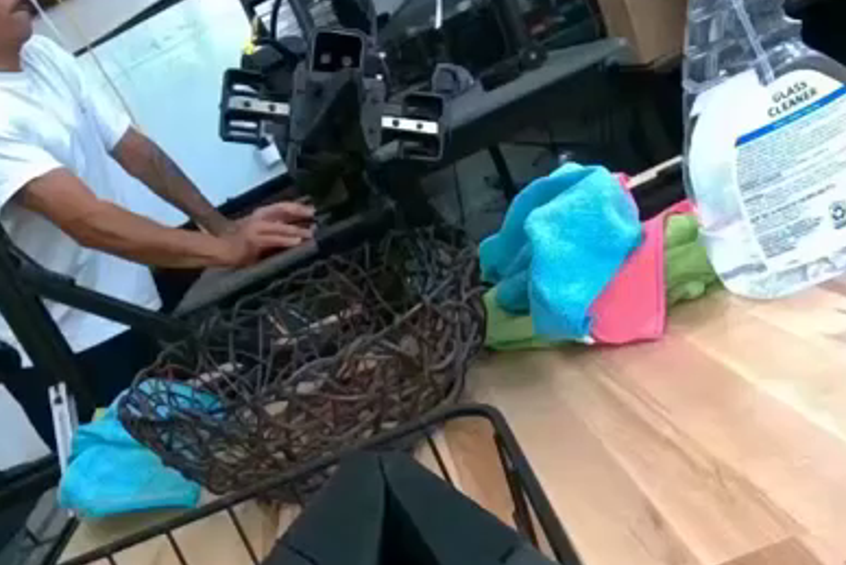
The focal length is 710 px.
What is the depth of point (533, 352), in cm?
57.4
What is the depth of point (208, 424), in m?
0.475
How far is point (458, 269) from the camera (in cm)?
52.1
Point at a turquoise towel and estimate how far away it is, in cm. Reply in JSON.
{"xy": [554, 254], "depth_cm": 54.8}
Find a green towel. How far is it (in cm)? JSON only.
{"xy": [690, 275], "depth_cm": 52.6}
